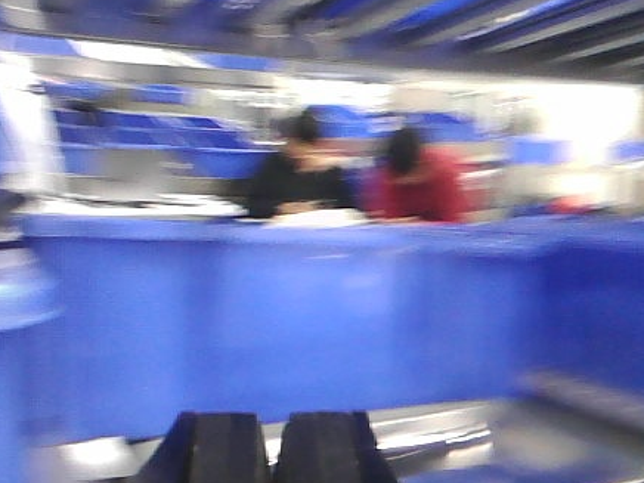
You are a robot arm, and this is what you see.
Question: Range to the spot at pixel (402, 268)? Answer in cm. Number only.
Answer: 66.1

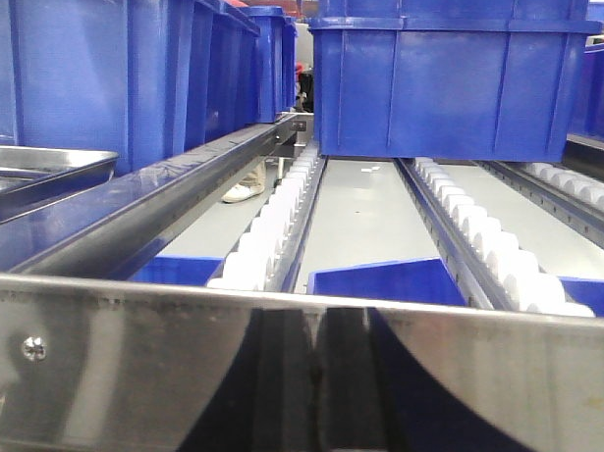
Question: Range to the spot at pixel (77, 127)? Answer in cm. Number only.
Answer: 45.2

